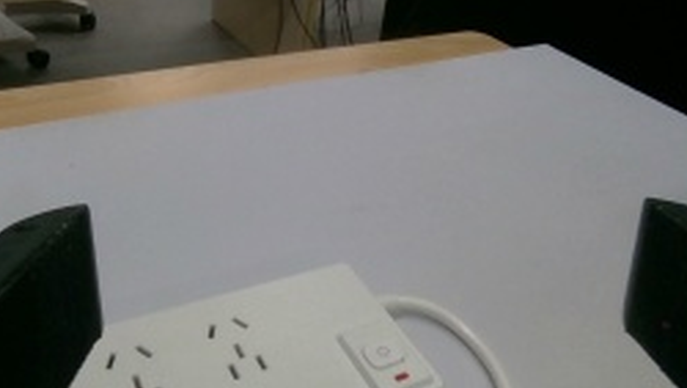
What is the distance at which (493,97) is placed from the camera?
22.69 inches

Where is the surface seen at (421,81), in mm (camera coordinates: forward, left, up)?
(579, -74, 108)

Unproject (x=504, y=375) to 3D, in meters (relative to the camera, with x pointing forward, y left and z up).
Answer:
(0.297, -0.078, -0.088)

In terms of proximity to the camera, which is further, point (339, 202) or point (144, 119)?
point (144, 119)

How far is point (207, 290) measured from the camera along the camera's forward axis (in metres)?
0.311

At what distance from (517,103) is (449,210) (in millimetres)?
214

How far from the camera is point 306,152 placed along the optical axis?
1.436 feet

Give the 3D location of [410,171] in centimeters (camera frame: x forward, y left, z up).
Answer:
(44.3, -4.9, 1.6)

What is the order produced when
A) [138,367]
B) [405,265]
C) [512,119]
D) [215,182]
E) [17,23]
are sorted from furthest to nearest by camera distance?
[17,23] → [512,119] → [215,182] → [405,265] → [138,367]

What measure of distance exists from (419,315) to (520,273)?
8.4 centimetres

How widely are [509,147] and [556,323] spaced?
7.61 inches

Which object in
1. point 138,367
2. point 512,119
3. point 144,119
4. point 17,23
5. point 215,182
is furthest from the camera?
point 17,23

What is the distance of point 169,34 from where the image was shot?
1983mm

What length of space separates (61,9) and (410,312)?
1911 millimetres

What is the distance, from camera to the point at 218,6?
2063 mm

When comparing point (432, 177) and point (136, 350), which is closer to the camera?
point (136, 350)

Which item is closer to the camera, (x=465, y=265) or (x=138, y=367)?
(x=138, y=367)

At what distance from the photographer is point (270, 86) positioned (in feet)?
1.675

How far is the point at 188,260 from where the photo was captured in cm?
32.7

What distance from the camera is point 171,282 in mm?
311

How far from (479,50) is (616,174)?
0.269 m

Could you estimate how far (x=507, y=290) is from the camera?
357mm

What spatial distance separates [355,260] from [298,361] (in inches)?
4.22
